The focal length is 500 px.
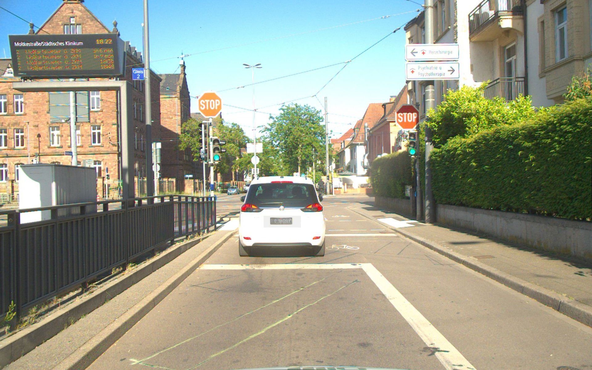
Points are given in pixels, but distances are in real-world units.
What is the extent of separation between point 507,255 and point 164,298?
6362mm

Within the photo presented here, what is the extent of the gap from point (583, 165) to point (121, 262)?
24.0 feet

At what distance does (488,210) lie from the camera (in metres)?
12.4

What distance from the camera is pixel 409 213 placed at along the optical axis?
2074cm

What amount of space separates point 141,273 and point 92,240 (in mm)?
1420

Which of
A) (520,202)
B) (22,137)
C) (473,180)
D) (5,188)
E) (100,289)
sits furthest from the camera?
(22,137)

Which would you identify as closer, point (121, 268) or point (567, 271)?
point (121, 268)

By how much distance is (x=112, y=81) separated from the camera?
25.4ft

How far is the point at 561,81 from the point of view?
17544mm

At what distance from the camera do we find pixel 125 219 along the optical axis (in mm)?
7001

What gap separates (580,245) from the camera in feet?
28.0

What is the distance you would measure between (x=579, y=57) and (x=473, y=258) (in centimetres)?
1070

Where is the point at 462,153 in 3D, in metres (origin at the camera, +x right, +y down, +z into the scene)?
(4.39, -0.74, 13.51)

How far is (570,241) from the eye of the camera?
347 inches

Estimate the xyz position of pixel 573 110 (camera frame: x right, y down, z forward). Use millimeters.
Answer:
(4568, -1140, 8330)

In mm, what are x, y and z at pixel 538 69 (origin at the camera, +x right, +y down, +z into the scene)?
(9414, -4257, 19760)

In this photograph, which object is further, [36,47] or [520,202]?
[520,202]

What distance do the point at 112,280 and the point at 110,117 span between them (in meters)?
54.8

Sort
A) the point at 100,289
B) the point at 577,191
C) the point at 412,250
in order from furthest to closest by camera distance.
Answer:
the point at 412,250 → the point at 577,191 → the point at 100,289

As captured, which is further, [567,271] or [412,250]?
[412,250]

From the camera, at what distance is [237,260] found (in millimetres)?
10011

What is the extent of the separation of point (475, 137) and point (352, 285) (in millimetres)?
6719

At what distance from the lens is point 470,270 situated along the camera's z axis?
28.9 feet
